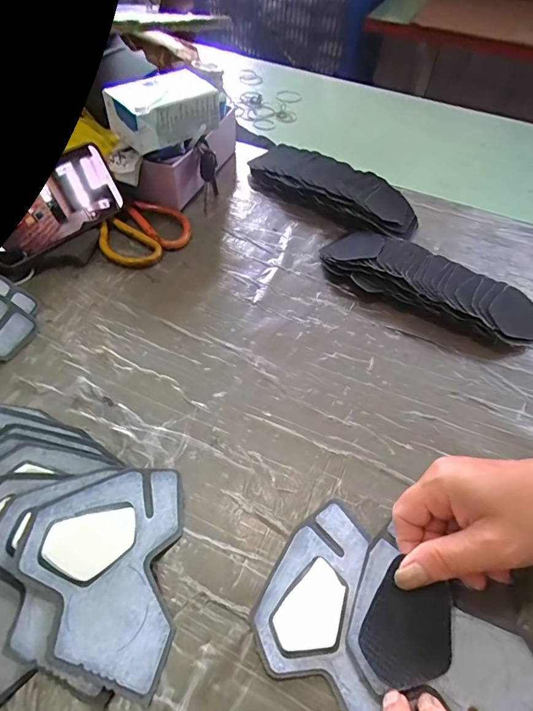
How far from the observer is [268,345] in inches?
15.54

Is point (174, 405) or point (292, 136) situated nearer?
point (174, 405)

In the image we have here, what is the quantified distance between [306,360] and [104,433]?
0.19m

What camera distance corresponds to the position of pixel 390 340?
40.6 centimetres

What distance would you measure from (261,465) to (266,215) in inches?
12.38

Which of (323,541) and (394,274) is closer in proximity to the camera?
(323,541)

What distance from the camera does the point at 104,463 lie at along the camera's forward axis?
284 mm

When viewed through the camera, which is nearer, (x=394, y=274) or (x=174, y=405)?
(x=174, y=405)

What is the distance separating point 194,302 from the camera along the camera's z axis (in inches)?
16.62

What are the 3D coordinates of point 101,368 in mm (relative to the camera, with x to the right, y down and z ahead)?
(-148, 11, 368)

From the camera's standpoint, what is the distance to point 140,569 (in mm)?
266

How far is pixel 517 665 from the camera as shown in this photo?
0.816 feet

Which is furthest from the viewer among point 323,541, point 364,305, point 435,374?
point 364,305

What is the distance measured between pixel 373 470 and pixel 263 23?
1.30 metres

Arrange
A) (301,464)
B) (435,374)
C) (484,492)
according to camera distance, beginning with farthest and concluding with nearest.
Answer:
1. (435,374)
2. (301,464)
3. (484,492)

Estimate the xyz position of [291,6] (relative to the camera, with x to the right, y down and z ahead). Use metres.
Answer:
(0.064, -0.896, 1.055)

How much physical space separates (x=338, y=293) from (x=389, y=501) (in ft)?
0.72

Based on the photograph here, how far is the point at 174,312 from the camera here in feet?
1.35

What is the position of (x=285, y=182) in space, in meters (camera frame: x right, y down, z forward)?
(0.024, -0.213, 0.506)

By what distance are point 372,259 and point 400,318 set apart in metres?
0.07

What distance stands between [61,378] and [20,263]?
14.1 centimetres

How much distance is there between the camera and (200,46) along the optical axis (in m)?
0.80

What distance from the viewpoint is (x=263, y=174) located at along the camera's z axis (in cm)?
51.9
